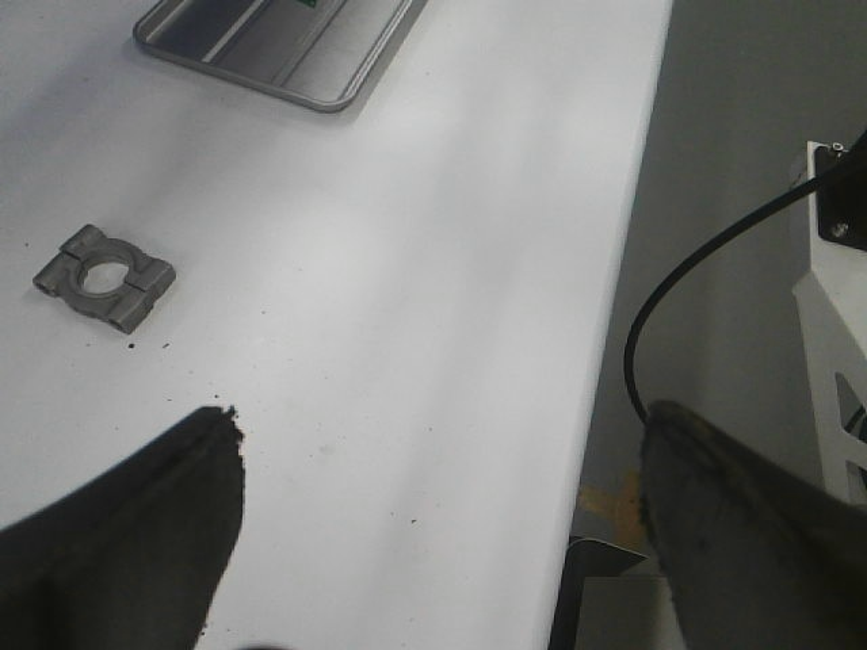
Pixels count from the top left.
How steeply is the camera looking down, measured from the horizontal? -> 58°
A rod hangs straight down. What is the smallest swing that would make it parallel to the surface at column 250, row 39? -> 89°
